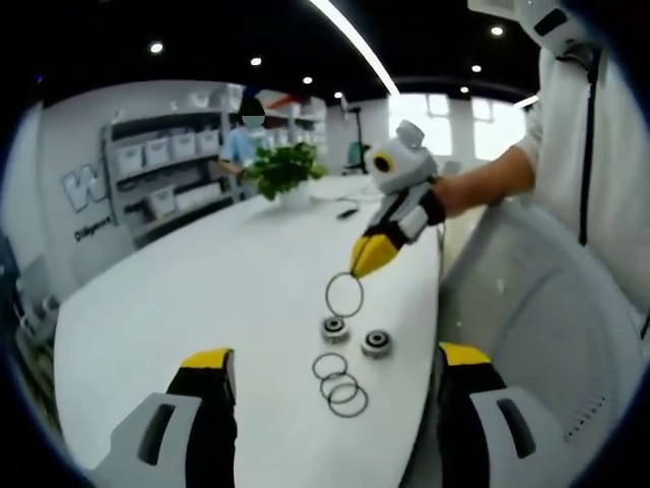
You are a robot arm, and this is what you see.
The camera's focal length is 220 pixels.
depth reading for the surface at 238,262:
20.8 in.
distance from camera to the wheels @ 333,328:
11.0 in.
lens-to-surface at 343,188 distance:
52.2 in.
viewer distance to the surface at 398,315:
12.3 in.
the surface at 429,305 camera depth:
12.7 in.
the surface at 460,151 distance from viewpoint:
155.3 in.
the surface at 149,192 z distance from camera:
72.5 in.
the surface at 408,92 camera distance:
154.4 in.
